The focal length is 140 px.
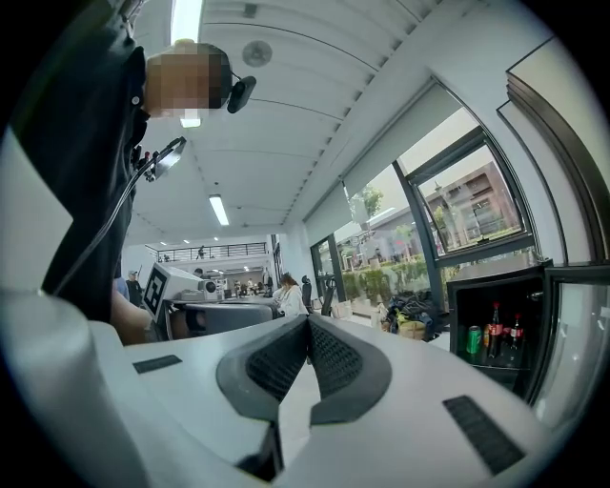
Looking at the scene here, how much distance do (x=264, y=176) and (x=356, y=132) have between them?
1596 millimetres

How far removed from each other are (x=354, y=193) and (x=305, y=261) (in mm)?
1951

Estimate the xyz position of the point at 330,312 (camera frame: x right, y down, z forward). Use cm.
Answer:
(33.8, 98.5, 203.5)

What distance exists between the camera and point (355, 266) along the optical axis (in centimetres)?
218.6

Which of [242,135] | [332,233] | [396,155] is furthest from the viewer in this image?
[332,233]

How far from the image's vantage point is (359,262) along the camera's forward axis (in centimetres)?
211.1

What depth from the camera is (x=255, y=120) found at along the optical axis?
131.4 cm

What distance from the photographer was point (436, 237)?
3.492 ft

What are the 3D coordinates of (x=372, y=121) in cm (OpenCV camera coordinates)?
(71.8, -138.4, 123.9)

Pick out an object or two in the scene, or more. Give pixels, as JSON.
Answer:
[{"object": "railed gallery", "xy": [205, 251]}]

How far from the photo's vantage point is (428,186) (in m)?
1.095

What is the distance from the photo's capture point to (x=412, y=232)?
4.247 feet

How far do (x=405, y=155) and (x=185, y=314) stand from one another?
75.60 inches

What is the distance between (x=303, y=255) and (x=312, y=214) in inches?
38.18

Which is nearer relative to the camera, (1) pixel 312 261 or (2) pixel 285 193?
(2) pixel 285 193

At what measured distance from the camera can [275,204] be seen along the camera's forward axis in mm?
3244

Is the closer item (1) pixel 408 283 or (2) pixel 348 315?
(1) pixel 408 283

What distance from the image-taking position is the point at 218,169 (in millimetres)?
1859
